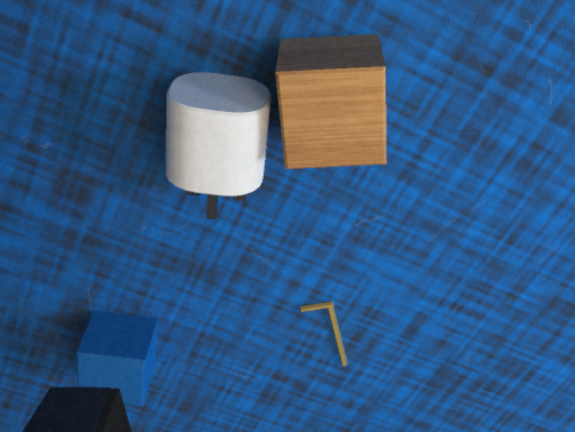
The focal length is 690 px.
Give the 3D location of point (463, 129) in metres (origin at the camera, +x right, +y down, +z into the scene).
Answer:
(0.084, -0.041, 0.323)

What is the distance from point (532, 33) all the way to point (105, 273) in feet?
0.814

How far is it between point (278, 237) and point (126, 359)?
4.00 inches

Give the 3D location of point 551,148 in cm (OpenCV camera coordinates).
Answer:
(12.9, -3.3, 32.6)

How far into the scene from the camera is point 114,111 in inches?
12.89

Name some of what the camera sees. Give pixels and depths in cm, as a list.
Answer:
- hex key [333, 324]: 38.7 cm
- block [332, 101]: 27.3 cm
- plug [216, 135]: 28.5 cm

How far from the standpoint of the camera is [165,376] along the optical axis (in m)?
0.419

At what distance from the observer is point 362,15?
0.297 m

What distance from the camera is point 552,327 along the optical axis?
15.22 inches

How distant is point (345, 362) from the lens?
0.403 metres

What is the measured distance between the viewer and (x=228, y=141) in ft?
0.939

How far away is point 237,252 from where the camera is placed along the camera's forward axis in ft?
1.205

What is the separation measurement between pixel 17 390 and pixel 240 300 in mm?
155

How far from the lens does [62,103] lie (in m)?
0.327
